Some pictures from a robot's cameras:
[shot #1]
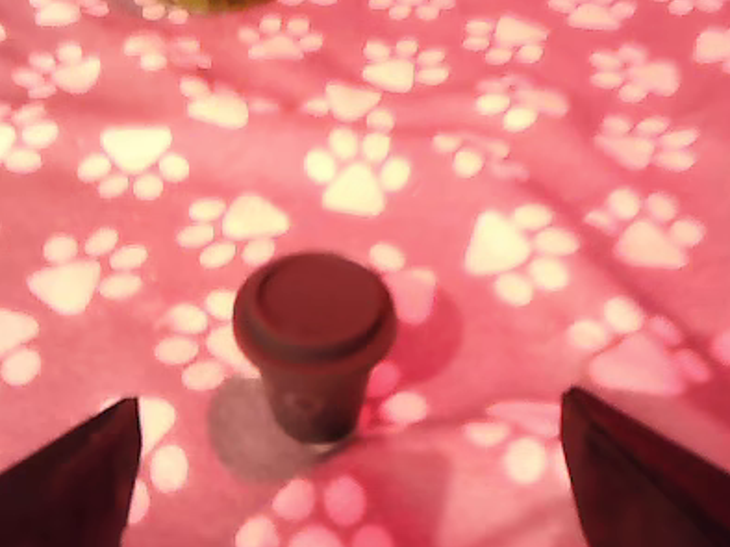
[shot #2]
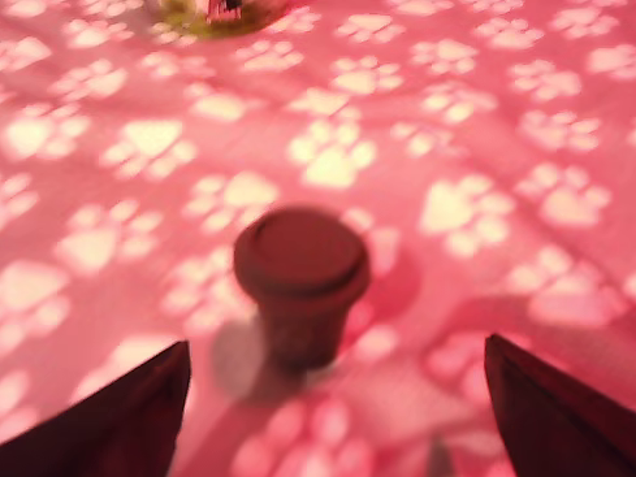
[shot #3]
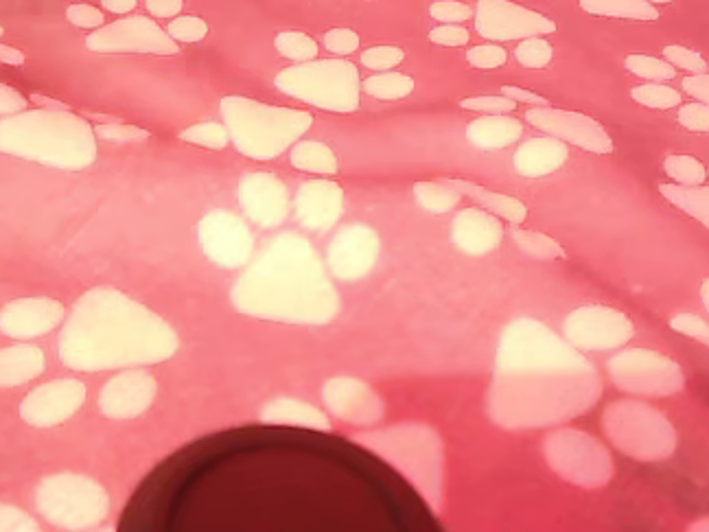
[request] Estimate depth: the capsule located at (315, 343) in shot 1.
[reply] 17.3 centimetres
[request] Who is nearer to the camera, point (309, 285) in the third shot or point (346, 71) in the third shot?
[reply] point (309, 285) in the third shot
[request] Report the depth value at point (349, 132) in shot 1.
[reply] 27.2 centimetres
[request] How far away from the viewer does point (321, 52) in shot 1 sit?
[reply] 31.6 centimetres
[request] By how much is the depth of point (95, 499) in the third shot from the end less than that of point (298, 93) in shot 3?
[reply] 11.9 centimetres
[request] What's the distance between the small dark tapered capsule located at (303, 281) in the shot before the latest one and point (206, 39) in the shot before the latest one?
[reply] 20.4 centimetres
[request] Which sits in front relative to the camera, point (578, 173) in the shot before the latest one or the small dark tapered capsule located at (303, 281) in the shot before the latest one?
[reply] the small dark tapered capsule located at (303, 281) in the shot before the latest one
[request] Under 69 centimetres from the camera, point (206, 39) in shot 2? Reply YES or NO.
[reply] YES
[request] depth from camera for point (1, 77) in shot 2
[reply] 26.9 centimetres
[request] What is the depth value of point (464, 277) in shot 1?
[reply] 24.1 centimetres
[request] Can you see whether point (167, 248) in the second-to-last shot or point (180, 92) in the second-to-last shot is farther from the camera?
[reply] point (180, 92) in the second-to-last shot
